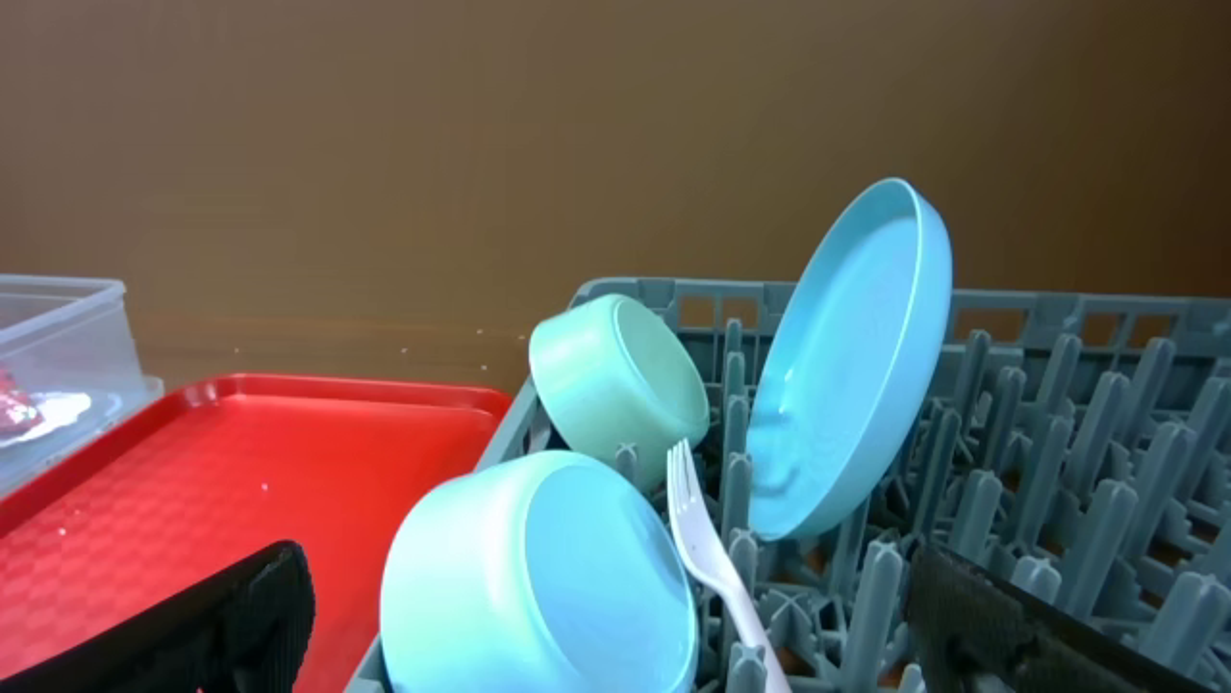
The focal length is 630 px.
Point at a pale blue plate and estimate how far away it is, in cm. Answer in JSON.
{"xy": [858, 347], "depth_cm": 33.9}
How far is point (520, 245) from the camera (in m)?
0.62
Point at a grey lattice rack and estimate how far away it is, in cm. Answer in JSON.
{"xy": [1031, 489], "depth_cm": 33.3}
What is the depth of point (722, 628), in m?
0.24
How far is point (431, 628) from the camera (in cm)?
18.3
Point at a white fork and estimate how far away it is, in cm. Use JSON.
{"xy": [710, 539], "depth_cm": 23.6}
